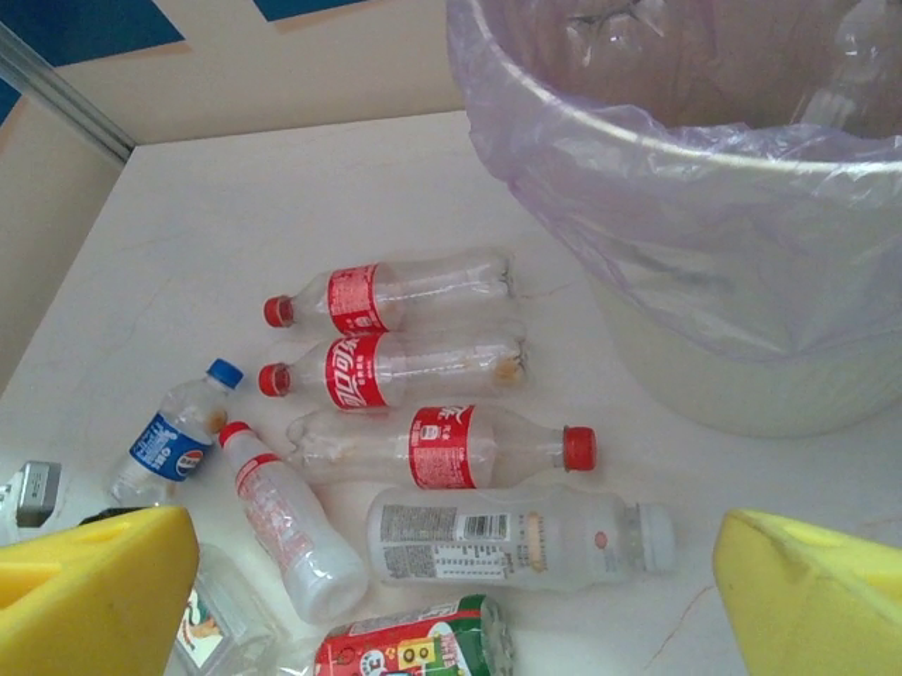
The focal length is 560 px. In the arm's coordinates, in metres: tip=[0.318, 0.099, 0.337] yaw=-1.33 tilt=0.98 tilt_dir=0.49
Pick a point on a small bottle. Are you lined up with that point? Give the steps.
Small bottle: at (433, 447)
Where the gripper would land if it went straight down: (616, 596)
Offset right in the image: about -0.110 m
Offset up in the image: about 0.095 m
Image right, in the arm's axes = (cos(yaw), sin(yaw)) = (cos(-1.33), sin(-1.33)) = (0.238, -0.971)
Image up, in the arm's axes = (-sin(yaw), cos(yaw)) = (0.971, 0.238)
Move = offset right * image right + offset up * image up = -0.110 * (0.238, -0.971) + 0.095 * (0.971, 0.238) = (0.066, 0.129) m
Goal = tip + move = (0.318, 0.099) + (0.066, 0.129) = (0.384, 0.228) m
Distance to move = sqrt(0.066^2 + 0.129^2) = 0.145 m
Lined up (within 0.02 m)? 0.145 >= 0.02, so no
